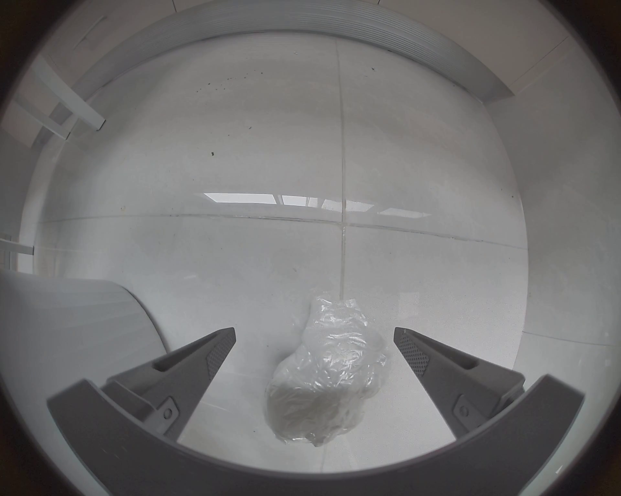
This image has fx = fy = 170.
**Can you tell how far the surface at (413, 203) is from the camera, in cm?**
17.3 centimeters

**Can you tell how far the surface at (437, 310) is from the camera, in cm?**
16.4 centimeters

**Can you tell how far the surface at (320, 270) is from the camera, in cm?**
15.3 centimeters

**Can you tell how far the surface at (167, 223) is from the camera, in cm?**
13.9 centimeters

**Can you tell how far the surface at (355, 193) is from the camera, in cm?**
16.5 centimeters

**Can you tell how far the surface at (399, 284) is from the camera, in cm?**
16.1 centimeters

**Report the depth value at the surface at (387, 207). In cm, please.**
16.8 centimeters

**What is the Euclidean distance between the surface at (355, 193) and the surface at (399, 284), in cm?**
10.5 centimeters

